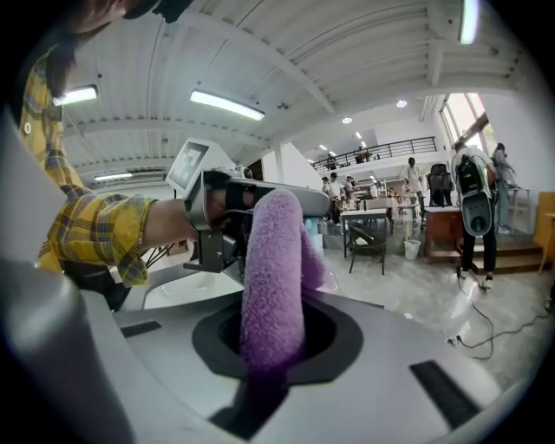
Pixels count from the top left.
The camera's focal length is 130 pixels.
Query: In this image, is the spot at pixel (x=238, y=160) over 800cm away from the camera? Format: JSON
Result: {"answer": false}
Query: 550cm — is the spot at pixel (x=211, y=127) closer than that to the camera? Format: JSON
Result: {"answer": true}
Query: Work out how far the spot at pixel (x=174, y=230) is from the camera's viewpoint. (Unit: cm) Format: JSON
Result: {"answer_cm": 14.0}
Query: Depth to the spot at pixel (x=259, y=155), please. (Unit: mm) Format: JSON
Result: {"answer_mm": 3677}
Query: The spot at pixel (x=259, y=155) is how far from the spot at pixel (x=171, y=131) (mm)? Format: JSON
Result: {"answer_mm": 2425}
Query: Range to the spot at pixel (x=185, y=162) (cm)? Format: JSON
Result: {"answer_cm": 12.4}
